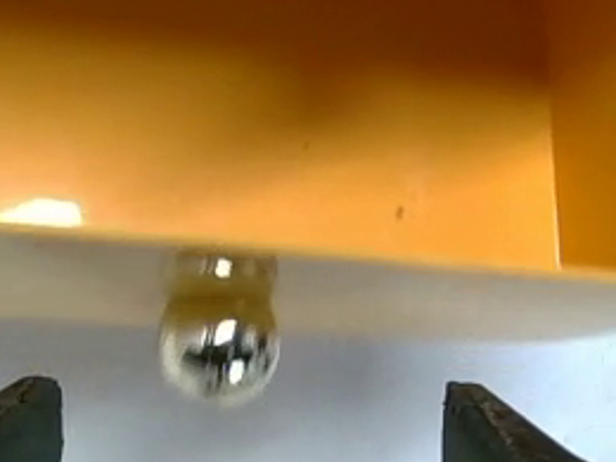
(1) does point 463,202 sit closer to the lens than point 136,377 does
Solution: Yes
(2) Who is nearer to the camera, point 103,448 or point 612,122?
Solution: Point 612,122
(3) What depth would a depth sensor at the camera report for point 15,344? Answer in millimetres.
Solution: About 289 millimetres
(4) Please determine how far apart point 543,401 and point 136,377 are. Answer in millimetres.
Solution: About 156 millimetres
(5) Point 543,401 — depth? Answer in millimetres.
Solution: About 354 millimetres
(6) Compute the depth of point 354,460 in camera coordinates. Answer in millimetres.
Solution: About 322 millimetres
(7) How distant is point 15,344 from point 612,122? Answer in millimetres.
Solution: About 187 millimetres
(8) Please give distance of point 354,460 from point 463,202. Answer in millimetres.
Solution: About 122 millimetres
